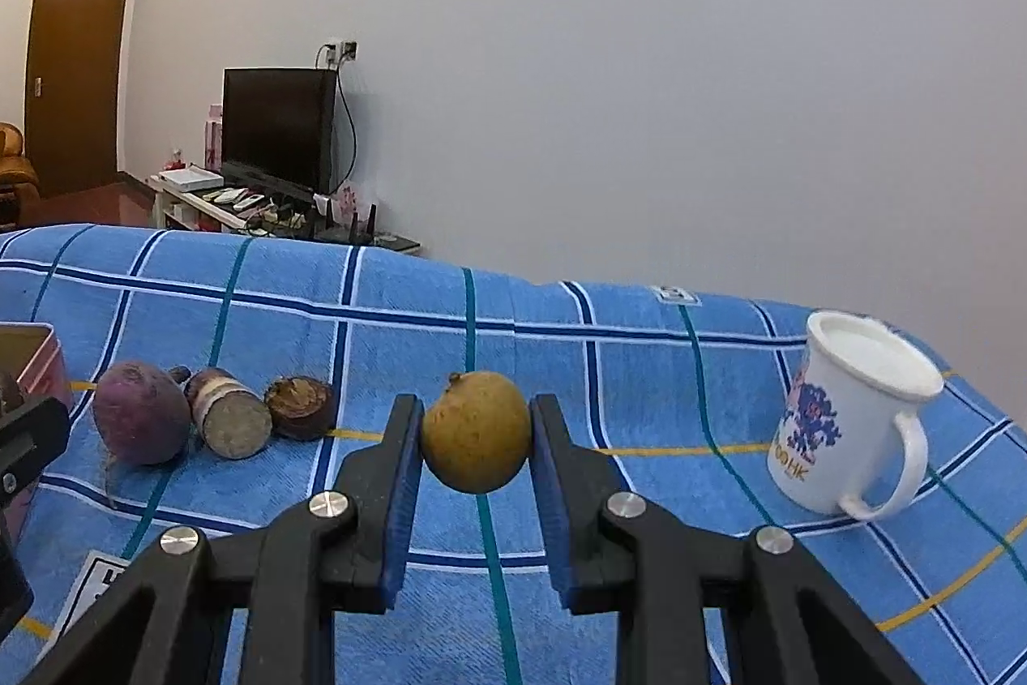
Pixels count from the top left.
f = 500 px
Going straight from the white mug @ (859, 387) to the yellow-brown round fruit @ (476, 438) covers 22 cm.
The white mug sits 20 cm from the camera.
